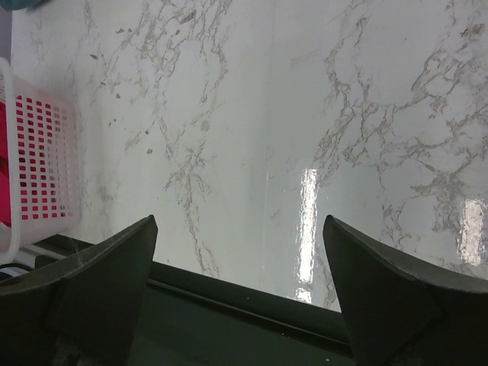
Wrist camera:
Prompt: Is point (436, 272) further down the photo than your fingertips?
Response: yes

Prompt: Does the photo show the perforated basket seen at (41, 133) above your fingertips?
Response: yes

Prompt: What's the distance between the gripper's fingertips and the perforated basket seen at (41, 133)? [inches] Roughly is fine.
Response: 15

